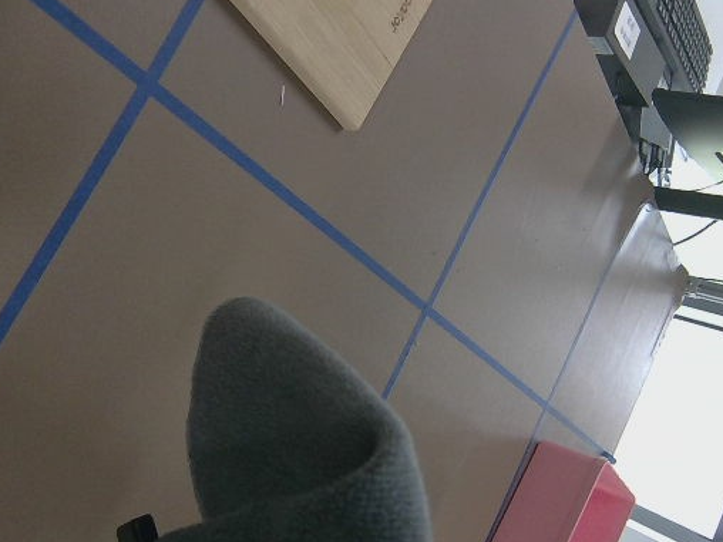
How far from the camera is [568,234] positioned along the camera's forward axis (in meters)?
0.914

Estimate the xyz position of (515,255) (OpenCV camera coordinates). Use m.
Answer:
(0.190, -0.019, 0.823)

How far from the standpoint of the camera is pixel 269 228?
52.2 centimetres

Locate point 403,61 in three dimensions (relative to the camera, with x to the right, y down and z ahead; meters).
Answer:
(0.037, -0.185, 0.588)

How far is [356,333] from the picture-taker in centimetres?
63.4

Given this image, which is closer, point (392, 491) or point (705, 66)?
point (392, 491)

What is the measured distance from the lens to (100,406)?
449 mm

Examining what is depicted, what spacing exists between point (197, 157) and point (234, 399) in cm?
29.9

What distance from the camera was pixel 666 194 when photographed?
1.138 m

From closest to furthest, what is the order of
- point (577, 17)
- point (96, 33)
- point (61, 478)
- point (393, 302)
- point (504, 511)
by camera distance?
point (96, 33), point (61, 478), point (393, 302), point (577, 17), point (504, 511)

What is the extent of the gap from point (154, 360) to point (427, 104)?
343mm

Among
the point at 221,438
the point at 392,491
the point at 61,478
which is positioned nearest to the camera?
the point at 392,491

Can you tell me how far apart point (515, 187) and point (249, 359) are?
0.636 meters

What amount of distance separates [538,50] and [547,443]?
0.577m

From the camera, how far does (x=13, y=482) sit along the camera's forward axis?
0.417 meters

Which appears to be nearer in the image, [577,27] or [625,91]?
[577,27]

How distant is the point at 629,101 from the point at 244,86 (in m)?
0.823

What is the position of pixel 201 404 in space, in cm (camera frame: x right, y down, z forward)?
(-4.9, 4.1, 20.2)

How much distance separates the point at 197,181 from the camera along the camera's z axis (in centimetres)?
46.3

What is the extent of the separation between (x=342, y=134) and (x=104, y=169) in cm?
21.0

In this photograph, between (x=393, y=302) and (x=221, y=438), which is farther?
(x=393, y=302)

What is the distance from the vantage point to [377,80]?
21.72 inches

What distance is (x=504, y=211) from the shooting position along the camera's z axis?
77.7 cm
